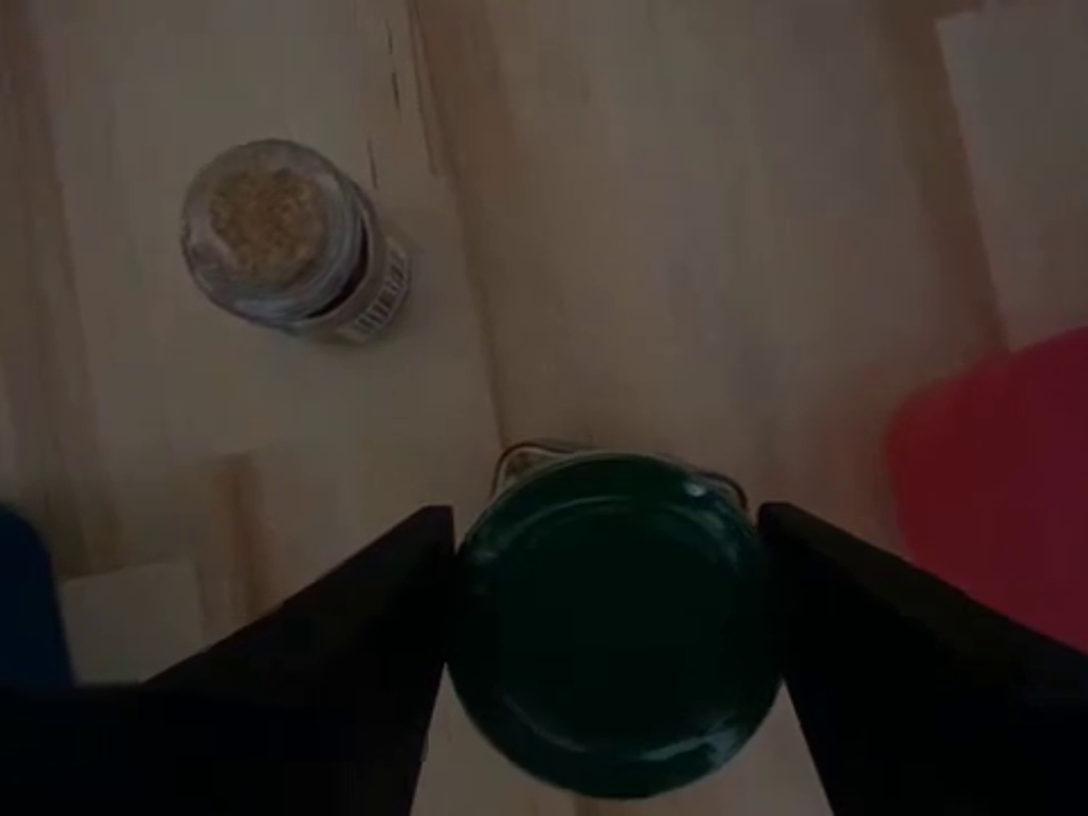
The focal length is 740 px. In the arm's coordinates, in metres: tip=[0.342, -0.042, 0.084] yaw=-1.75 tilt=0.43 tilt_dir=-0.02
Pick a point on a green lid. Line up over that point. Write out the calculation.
Green lid: at (604, 647)
Where the gripper would land: (610, 542)
Gap right in the image ≈ -0.001 m
Gap up in the image ≈ -0.010 m
Image right, in the arm's axes = (cos(yaw), sin(yaw)) = (cos(-1.75), sin(-1.75)) = (-0.178, -0.984)
Image up, in the arm's axes = (-sin(yaw), cos(yaw)) = (0.984, -0.178)
Move = gap right · image right + gap up · image up = -0.001 · (-0.178, -0.984) + (-0.010) · (0.984, -0.178) = (-0.010, 0.003) m
New position = tip + move = (0.342, -0.042) + (-0.010, 0.003) = (0.332, -0.039) m
Length of the move = √((-0.010)² + 0.003²) = 0.010 m
Already lined up (within 0.02 m)? 0.010 < 0.02, so yes
